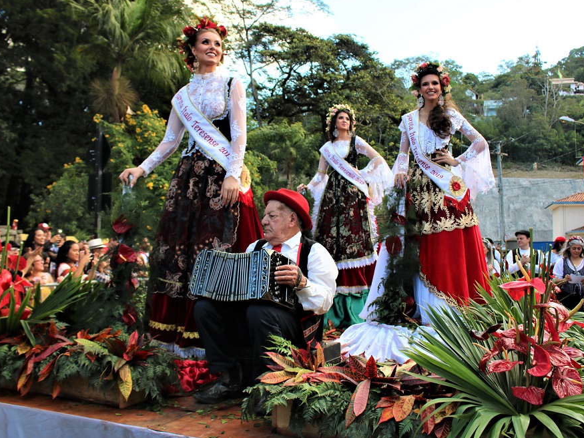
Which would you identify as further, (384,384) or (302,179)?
(302,179)

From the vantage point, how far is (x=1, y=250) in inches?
176

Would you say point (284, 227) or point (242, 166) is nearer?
point (284, 227)

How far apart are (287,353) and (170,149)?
85.5 inches

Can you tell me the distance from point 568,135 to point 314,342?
554 cm

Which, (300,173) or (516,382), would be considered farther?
(300,173)

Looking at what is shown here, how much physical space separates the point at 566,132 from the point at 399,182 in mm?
3784

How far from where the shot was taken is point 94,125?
21.0 m

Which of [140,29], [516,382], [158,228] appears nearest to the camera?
[516,382]

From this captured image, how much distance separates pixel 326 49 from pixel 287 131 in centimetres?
579

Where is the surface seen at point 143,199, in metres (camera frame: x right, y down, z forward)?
(-1.10, -0.14, 4.22)

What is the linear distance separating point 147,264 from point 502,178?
20.7 feet

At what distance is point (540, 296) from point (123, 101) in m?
16.4

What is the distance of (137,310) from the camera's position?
4.22 meters

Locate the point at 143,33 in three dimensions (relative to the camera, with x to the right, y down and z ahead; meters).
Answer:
(-4.55, -5.66, 17.46)

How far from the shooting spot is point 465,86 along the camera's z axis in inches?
247

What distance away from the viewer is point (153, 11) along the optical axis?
17.8 metres

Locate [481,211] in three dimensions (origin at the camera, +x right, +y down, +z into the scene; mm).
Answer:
(3254, -132, 9815)

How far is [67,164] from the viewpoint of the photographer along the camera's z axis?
18.3 m

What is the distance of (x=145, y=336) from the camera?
376cm

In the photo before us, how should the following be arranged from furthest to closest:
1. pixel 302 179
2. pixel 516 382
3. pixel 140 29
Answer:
pixel 302 179, pixel 140 29, pixel 516 382

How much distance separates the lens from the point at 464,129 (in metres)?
4.67

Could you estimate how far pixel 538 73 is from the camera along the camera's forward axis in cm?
740
